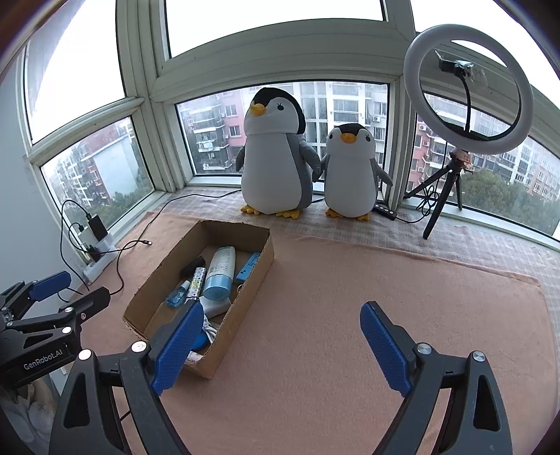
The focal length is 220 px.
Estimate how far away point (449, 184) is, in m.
0.347
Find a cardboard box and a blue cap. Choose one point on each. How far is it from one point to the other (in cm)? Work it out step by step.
Cardboard box: at (146, 312), depth ≈ 31.0 cm
Blue cap: at (216, 285), depth ≈ 30.2 cm
Difference in the image plane ≈ 15.2 cm
Depth difference = 31.0 - 30.2 = 0.8 cm
Total distance = √(difference in the image plane² + depth difference²) = √(15.2² + 0.8²) = 15.2 cm
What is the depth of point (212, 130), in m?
0.596
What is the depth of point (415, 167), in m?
0.445
